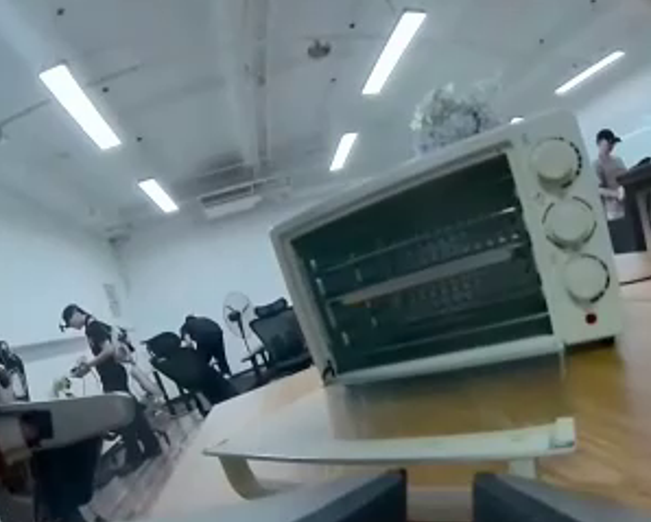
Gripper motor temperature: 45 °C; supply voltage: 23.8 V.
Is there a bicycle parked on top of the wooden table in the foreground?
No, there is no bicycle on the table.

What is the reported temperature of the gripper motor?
45 °C.

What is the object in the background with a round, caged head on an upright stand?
An electric fan.

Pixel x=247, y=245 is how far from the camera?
Roughly 573.3 centimeters.

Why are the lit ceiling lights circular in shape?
They are long and rectangular, not circular.

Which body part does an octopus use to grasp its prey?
Its arms, which bear suckers.

